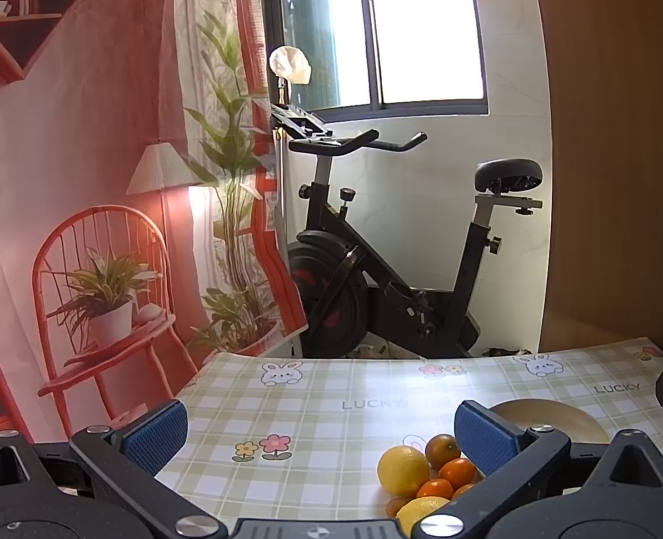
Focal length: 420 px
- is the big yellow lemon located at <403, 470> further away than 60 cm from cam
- Nope.
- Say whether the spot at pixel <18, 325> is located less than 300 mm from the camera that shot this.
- Nope.
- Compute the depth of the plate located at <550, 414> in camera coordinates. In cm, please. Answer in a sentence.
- From where the picture was taken, the plate located at <550, 414> is about 48.1 cm away.
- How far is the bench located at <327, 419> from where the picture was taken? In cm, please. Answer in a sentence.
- Seen from the camera, the bench located at <327, 419> lies at a depth of 55.1 cm.
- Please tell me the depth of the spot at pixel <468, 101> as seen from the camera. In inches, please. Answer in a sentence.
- In this image, the depth of the spot at pixel <468, 101> is roughly 56.3 in.
